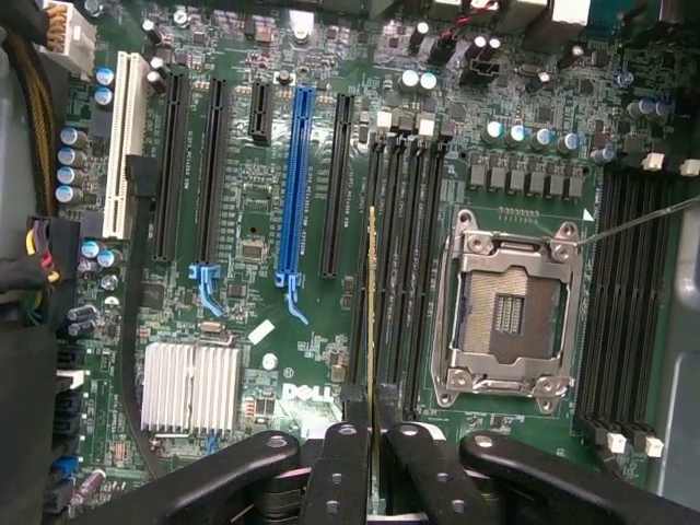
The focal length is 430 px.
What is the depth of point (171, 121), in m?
0.20
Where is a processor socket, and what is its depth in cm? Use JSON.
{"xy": [509, 289], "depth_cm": 22.3}
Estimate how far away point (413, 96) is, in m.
0.22
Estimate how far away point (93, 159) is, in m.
0.21
